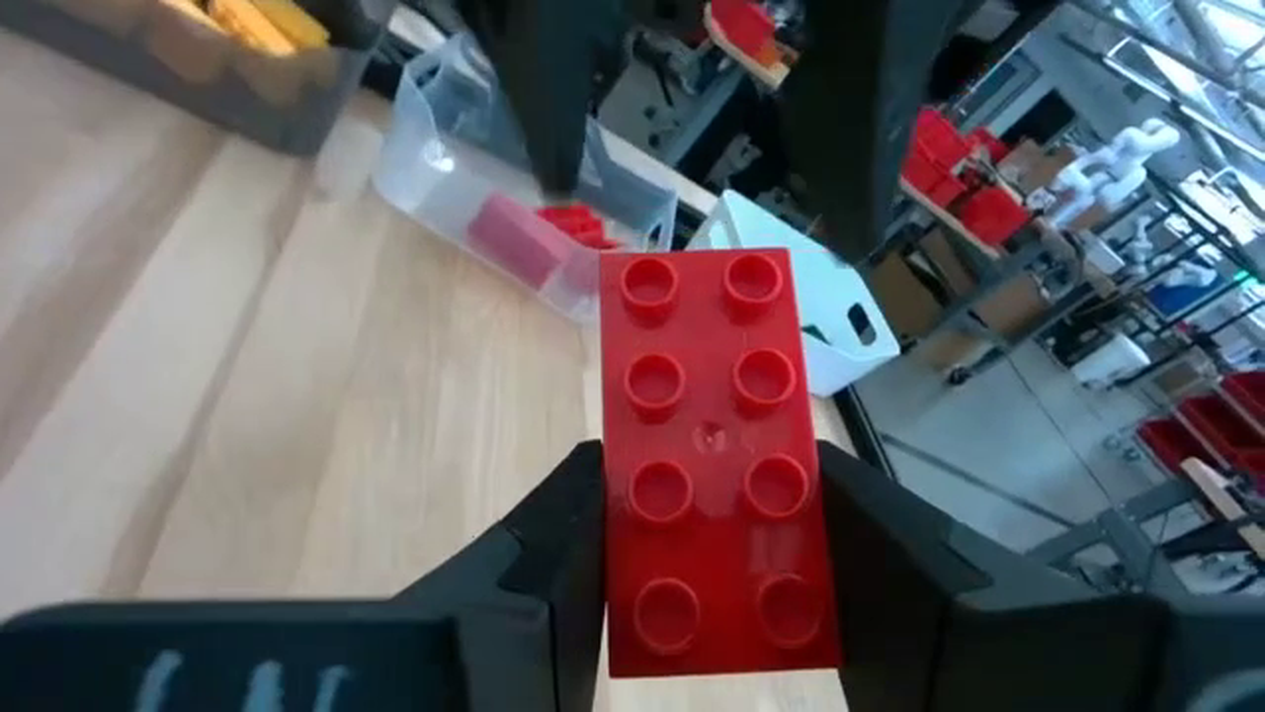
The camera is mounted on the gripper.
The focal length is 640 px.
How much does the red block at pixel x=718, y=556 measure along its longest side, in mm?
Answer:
62
